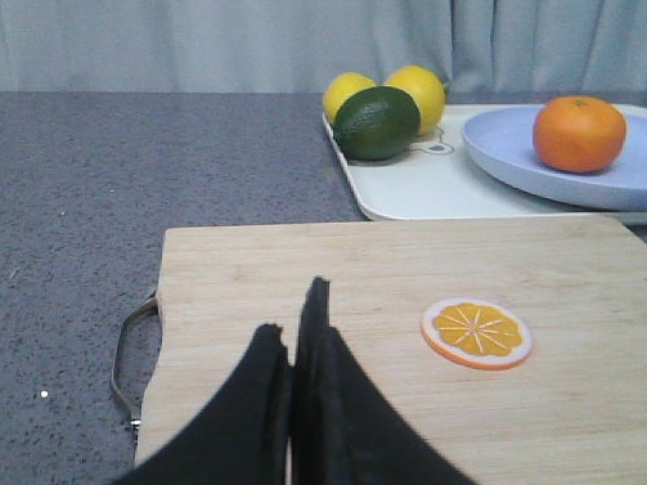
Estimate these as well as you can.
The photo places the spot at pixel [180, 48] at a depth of 73cm.
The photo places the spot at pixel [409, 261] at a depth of 41cm.
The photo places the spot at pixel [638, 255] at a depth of 43cm.
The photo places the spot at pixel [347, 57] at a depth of 77cm.
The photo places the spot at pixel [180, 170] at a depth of 56cm.
